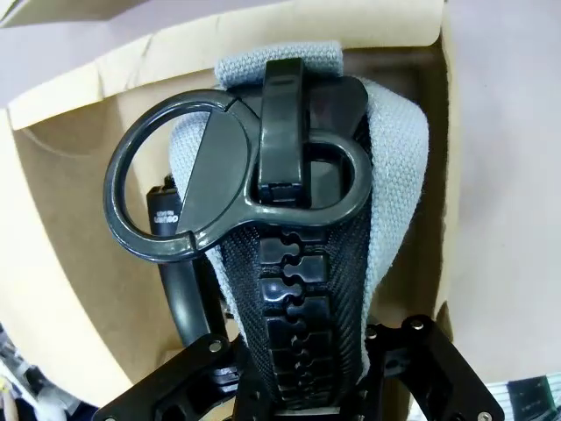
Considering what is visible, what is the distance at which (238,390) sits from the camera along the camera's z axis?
0.286 ft

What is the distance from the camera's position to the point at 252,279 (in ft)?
0.23

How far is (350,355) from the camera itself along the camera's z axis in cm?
7.6

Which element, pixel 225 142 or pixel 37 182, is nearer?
pixel 225 142

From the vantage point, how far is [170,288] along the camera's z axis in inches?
7.02

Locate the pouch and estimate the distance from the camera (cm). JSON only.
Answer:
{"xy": [399, 149], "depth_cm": 7.1}

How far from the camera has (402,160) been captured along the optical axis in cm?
7.1

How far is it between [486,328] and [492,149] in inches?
5.51

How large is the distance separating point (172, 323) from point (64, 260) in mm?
116

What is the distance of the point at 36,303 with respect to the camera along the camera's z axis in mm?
173

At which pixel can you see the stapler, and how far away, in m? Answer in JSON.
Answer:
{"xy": [167, 211], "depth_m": 0.169}

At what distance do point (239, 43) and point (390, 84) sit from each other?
9.6 cm

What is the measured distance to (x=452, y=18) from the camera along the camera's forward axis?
0.12 m

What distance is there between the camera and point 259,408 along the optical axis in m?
0.08

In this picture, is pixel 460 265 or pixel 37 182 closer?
pixel 37 182

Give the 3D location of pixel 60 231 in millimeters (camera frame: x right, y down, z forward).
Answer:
(-121, 7, 147)

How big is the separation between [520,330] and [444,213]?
0.19 m

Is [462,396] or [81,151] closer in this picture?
[462,396]

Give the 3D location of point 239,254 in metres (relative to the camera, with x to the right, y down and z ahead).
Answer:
(-0.009, 0.008, 0.071)
